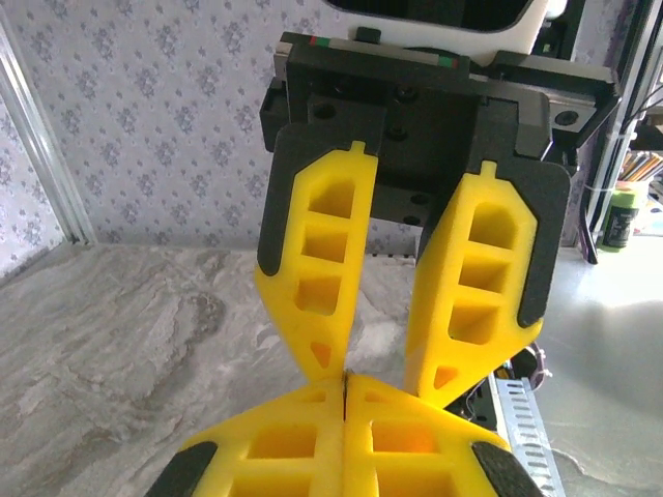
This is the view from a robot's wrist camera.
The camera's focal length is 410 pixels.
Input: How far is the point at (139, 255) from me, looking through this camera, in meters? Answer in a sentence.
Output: In this image, the depth of the point at (139, 255) is roughly 0.774 m.
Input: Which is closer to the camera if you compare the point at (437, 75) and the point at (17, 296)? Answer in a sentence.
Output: In the depth comparison of the point at (437, 75) and the point at (17, 296), the closer one is the point at (437, 75).
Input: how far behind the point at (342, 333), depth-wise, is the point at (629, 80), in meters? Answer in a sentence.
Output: From the camera, the point at (629, 80) is more distant than the point at (342, 333) by 0.473 m.
